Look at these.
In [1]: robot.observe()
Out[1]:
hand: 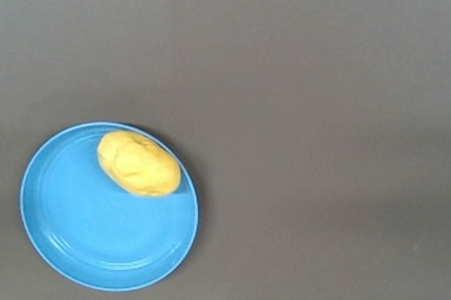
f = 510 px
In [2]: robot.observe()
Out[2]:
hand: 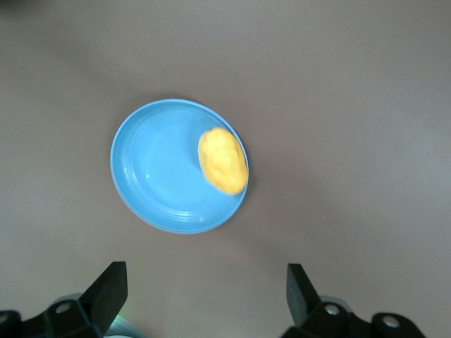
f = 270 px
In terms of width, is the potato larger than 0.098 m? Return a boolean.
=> False
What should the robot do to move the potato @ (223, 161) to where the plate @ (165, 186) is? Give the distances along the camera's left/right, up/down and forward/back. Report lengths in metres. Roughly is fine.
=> Left: 0.09 m, down: 0.03 m, forward: 0.07 m.
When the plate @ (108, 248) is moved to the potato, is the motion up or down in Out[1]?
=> Up.
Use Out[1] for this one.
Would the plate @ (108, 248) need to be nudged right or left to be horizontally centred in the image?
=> Right.
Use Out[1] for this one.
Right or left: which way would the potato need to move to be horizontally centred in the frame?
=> Right.
